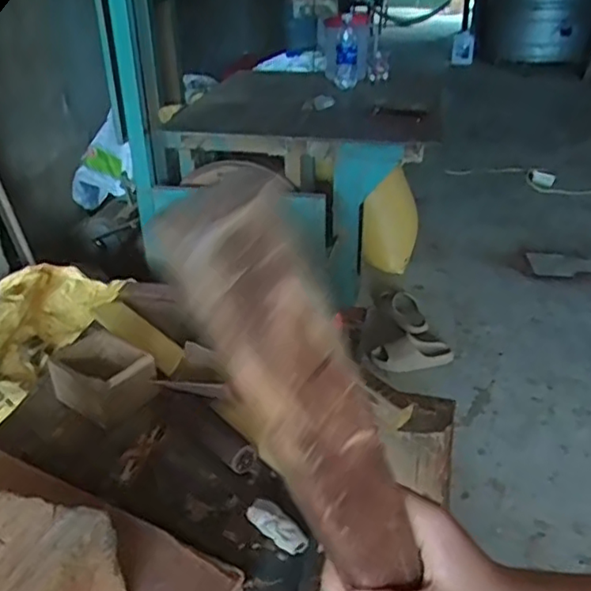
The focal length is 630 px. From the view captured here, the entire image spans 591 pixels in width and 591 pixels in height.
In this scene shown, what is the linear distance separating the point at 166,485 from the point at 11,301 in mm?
913

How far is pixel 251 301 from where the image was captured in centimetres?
21.4

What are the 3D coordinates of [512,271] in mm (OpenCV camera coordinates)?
(879, -96, 2561)

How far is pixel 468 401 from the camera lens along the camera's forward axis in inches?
73.48

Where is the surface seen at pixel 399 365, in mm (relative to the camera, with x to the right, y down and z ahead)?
(325, 218, 1983)

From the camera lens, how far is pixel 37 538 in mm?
431

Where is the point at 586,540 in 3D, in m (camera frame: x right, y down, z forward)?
(0.653, 0.550, 1.421)

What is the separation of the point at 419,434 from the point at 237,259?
0.65 metres

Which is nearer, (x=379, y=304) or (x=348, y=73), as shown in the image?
(x=348, y=73)

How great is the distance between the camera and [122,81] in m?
1.67

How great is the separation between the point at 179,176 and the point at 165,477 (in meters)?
1.44

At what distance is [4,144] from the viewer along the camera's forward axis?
2.09 metres

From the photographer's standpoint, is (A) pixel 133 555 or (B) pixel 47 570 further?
(A) pixel 133 555

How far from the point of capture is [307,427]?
24.5 cm

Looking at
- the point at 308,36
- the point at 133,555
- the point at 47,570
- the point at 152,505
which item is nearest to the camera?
the point at 47,570

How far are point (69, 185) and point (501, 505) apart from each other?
1.79 meters

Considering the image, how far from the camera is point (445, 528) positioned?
0.32 m

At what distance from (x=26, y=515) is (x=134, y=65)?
4.780 ft

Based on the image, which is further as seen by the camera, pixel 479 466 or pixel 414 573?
pixel 479 466

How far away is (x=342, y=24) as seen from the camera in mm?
1663

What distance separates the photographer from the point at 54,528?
439 millimetres

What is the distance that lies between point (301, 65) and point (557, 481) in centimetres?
146.9

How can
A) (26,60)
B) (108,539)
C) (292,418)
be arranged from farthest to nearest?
(26,60), (108,539), (292,418)
